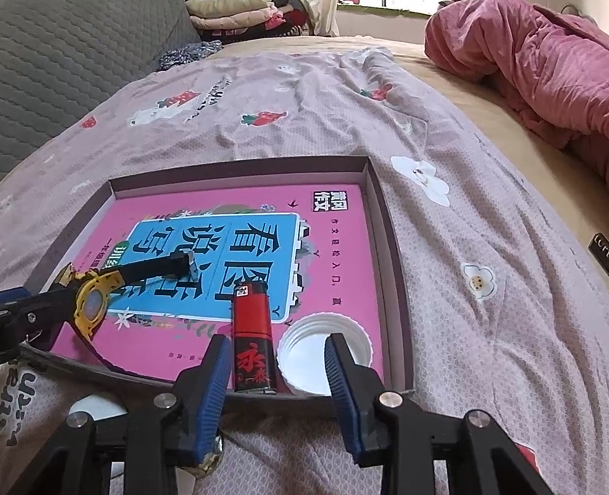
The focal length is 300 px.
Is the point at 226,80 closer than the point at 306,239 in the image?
No

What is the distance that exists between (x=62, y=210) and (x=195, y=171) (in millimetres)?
213

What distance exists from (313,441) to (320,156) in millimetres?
244

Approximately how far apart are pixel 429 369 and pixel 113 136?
0.625 metres

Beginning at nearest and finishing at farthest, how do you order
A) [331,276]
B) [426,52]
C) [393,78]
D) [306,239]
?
[331,276] < [306,239] < [393,78] < [426,52]

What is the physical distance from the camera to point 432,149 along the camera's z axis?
368 millimetres

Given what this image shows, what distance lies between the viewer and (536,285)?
201 millimetres

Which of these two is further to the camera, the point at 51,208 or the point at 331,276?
the point at 51,208

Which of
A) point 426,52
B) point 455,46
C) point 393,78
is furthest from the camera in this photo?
point 426,52

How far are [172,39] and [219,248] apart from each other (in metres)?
1.539

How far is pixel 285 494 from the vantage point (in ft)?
0.392

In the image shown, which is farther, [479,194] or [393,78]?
[393,78]

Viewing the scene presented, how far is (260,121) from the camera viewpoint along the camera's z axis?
0.448 meters

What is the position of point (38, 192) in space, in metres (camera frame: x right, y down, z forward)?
(-0.446, -0.102, 0.359)

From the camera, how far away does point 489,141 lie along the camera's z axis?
0.422 meters

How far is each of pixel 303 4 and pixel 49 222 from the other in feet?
8.185

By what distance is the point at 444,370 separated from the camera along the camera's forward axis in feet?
0.520

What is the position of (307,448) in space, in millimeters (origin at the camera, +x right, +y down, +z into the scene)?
(4, 109, 139)

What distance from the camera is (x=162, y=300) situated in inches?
8.05

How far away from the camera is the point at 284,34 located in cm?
154.5

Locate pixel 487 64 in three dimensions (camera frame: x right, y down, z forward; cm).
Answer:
(49.4, -48.8, 58.8)

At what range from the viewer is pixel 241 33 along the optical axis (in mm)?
1463
